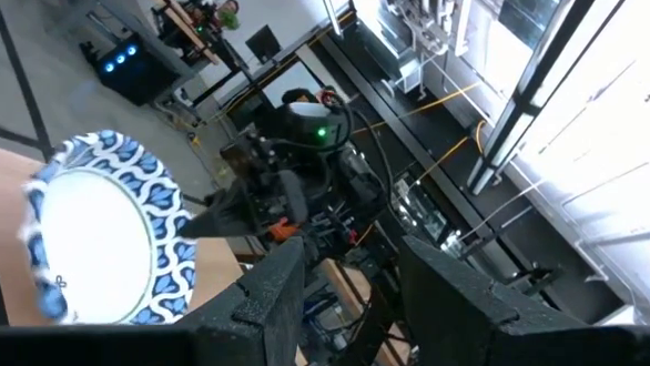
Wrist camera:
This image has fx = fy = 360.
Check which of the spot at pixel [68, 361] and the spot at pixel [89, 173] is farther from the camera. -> the spot at pixel [89, 173]
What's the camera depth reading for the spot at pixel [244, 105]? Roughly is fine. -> ~5.57 meters
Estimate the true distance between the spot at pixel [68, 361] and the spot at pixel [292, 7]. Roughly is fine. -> ~5.77 meters
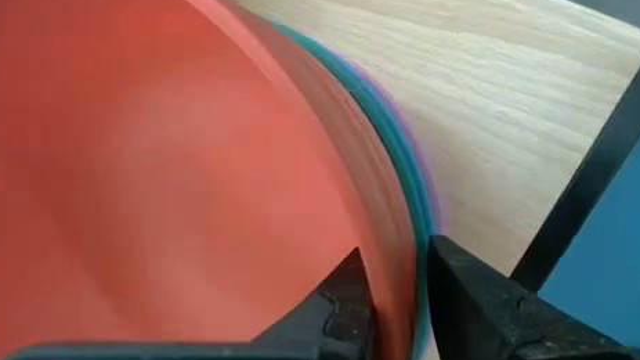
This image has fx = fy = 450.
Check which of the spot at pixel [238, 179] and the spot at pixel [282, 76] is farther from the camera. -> the spot at pixel [238, 179]
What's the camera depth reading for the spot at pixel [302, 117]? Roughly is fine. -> ~0.07 meters
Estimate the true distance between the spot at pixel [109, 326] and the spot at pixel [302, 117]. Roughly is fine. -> ~0.13 meters
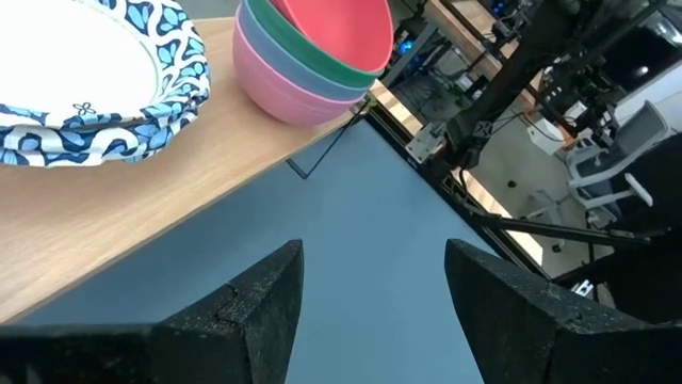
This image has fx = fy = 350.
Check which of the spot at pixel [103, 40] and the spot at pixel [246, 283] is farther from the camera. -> the spot at pixel [103, 40]
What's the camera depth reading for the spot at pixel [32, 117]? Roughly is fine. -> ~0.16 meters
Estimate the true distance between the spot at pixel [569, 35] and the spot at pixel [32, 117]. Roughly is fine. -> ~0.62 meters
